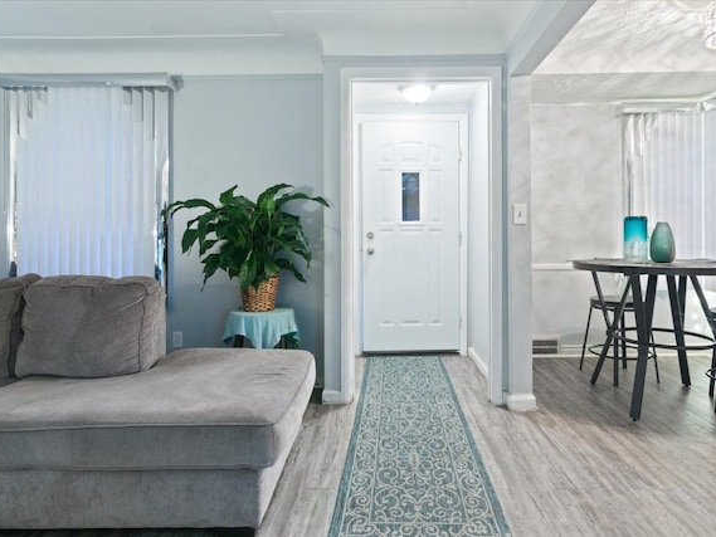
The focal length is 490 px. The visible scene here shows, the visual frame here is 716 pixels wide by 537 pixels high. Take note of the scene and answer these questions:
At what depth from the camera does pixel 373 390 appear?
3.35 metres

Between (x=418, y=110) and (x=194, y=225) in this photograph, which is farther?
(x=418, y=110)

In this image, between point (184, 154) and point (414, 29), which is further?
point (184, 154)

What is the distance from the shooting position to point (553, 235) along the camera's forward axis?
13.9ft

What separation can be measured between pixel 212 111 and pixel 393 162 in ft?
5.23

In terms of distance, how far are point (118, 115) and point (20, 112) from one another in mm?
667

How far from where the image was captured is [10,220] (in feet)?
11.4

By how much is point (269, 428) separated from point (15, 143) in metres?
3.11

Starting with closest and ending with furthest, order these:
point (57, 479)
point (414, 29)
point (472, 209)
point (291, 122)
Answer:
1. point (57, 479)
2. point (414, 29)
3. point (291, 122)
4. point (472, 209)

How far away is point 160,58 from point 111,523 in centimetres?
293

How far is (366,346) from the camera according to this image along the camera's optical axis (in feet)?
14.4

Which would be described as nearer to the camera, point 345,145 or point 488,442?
point 488,442

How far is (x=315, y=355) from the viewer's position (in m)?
3.47

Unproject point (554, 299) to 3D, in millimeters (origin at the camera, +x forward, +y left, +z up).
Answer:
(4255, -1715, -274)

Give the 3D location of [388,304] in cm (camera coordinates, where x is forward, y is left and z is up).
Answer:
(438, -27, -32)

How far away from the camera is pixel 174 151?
346cm

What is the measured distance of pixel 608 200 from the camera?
13.8 feet

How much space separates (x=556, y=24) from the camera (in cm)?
215

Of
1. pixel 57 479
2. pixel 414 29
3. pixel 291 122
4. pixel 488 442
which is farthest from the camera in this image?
pixel 291 122

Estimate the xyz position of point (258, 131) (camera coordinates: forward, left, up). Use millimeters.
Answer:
(3436, 683, 947)

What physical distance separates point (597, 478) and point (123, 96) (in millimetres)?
3608

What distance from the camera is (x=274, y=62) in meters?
3.39

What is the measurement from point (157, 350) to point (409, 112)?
2.96m
